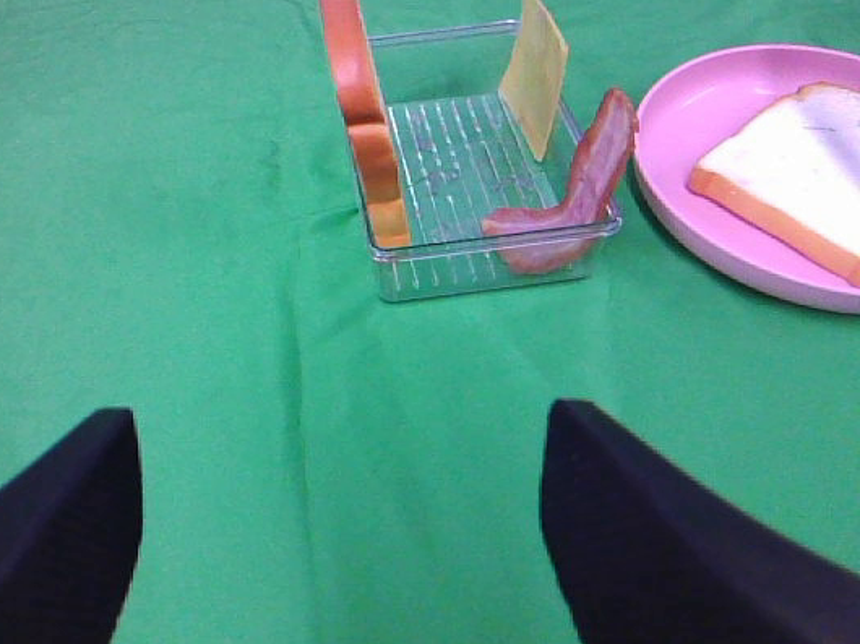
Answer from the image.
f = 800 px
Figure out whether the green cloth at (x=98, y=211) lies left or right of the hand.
I'd say left.
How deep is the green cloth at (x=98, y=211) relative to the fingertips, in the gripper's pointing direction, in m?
That'd be 0.379 meters.
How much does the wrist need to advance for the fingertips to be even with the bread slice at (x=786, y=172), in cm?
Close to 33.7 centimeters.
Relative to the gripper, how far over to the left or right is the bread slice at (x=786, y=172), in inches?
From here, 10.2 inches to the right.
